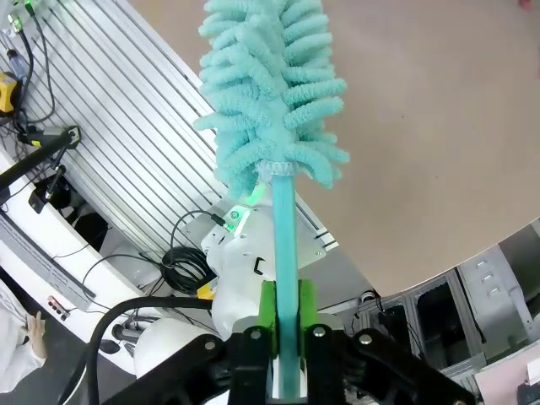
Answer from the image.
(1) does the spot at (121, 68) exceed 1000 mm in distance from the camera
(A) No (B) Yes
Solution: A
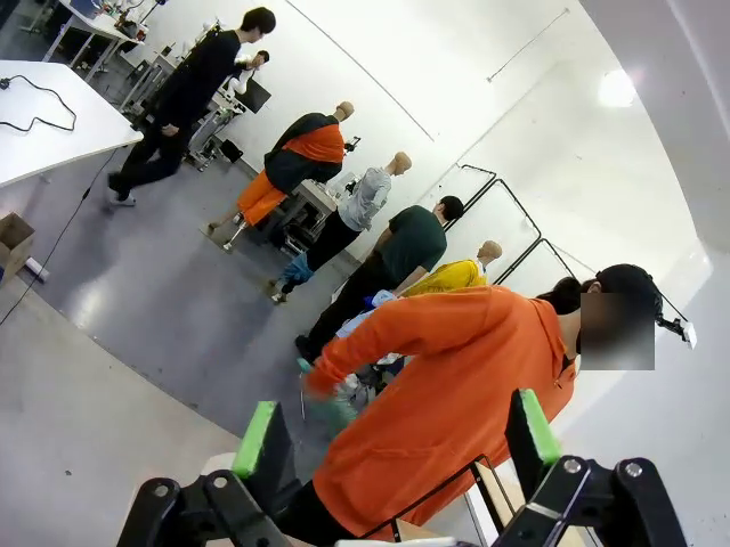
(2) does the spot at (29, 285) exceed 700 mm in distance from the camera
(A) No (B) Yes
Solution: B
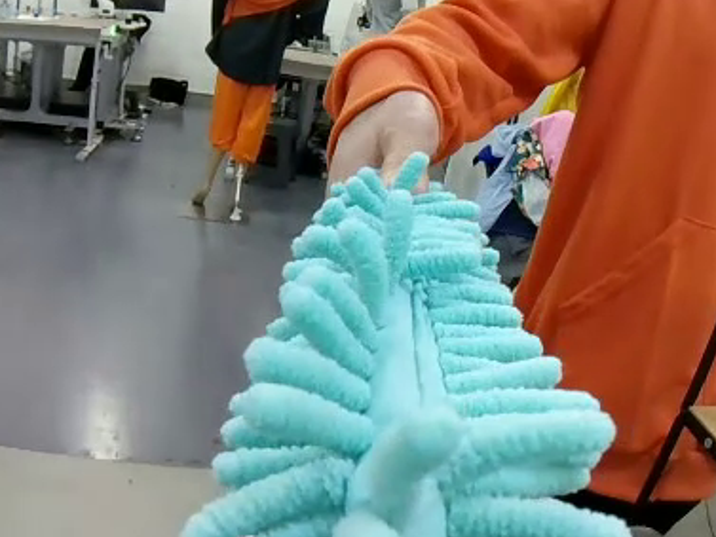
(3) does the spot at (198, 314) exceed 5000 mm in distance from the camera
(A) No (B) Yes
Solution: A
